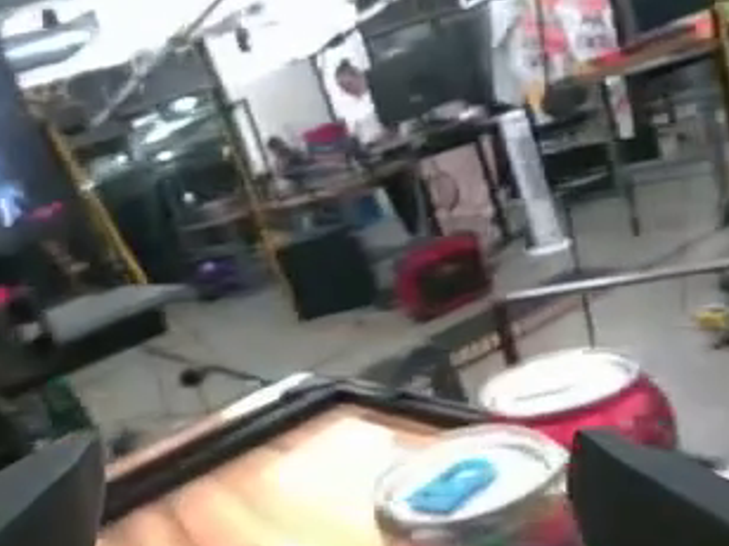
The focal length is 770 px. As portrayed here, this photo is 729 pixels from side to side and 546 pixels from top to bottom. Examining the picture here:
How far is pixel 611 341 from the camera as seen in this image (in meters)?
3.192

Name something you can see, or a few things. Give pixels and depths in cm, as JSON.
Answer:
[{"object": "can tops", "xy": [474, 490], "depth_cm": 19.0}]

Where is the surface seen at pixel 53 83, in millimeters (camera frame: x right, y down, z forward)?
(-2102, -1278, 5048)

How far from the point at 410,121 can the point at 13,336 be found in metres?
4.204

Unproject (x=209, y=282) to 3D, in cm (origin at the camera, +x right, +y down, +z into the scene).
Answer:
(-110.4, 7.0, 535.2)

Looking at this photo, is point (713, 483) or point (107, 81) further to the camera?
point (107, 81)

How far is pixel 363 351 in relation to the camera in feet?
13.056

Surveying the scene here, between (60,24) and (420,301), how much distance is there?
9.860ft

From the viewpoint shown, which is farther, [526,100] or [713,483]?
[526,100]

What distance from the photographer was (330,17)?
517.2 cm

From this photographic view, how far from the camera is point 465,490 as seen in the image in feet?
0.629

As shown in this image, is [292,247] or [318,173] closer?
[292,247]

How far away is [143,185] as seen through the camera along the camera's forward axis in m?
5.217

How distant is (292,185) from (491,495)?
16.529ft

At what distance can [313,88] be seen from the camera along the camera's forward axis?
5.202 metres

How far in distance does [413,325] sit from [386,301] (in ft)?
2.017

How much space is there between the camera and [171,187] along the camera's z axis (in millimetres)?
5246

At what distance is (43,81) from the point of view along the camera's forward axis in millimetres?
5019
